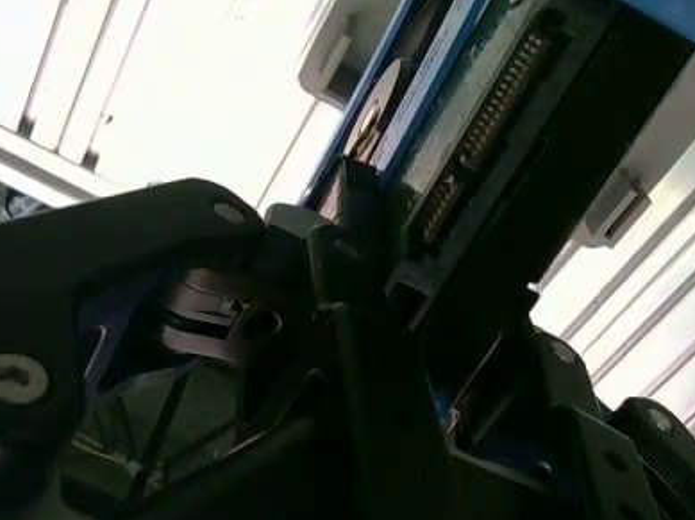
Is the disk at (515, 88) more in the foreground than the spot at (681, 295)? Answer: yes
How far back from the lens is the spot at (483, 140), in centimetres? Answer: That's 11.5 cm.
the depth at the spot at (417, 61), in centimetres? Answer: Close to 18.1 cm.
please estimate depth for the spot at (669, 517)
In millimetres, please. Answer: Roughly 104 mm.
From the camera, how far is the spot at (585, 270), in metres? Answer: 0.447 m.
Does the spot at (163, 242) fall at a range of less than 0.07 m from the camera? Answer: no
